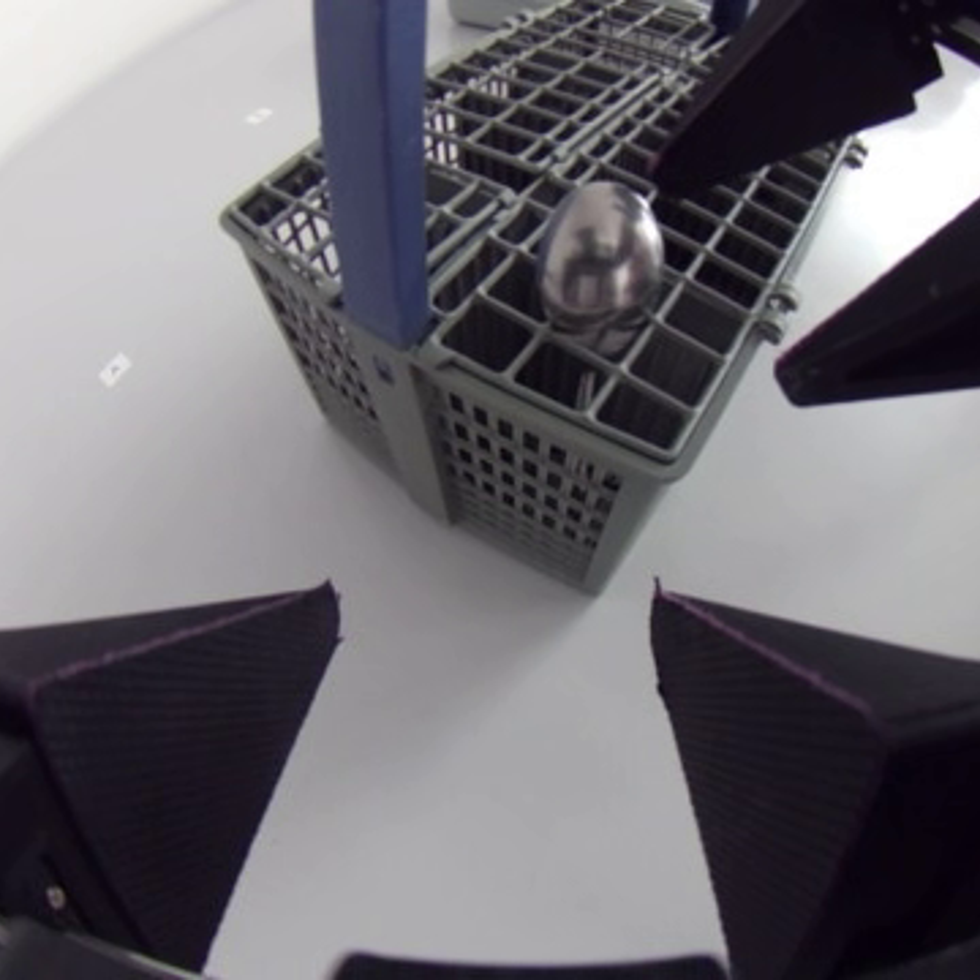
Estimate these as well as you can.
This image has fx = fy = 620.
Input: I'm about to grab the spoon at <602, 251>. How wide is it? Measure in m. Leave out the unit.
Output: 0.025
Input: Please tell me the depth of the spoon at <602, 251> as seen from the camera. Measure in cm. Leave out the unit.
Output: 12.0
